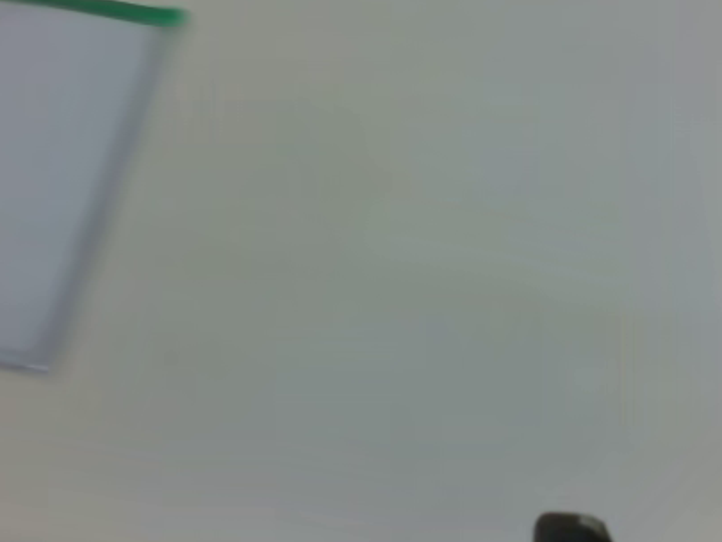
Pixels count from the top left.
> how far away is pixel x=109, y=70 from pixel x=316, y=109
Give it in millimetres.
~114 millimeters
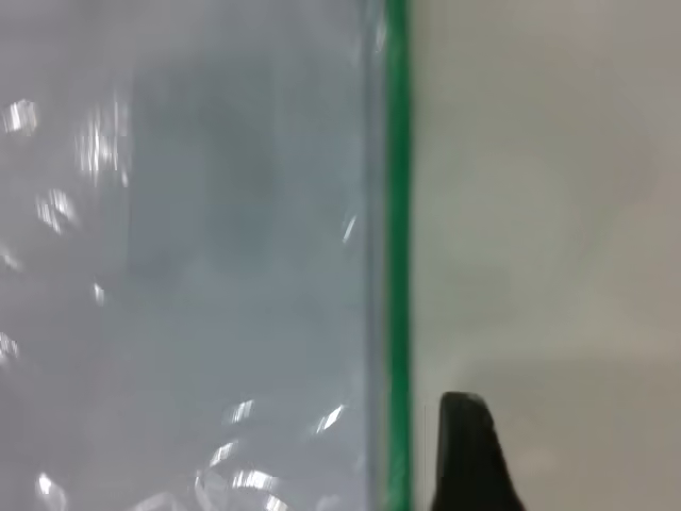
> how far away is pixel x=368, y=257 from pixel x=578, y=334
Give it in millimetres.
~92 millimeters
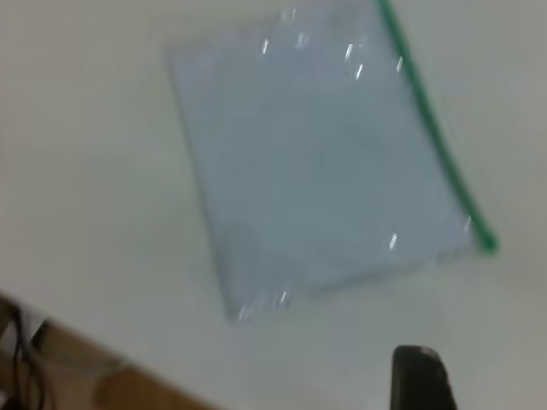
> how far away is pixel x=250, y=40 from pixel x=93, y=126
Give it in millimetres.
~183 millimeters
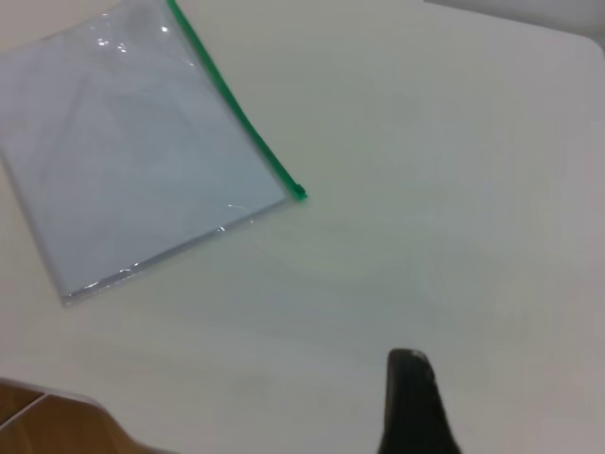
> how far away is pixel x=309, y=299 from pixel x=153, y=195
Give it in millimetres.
~180 millimeters
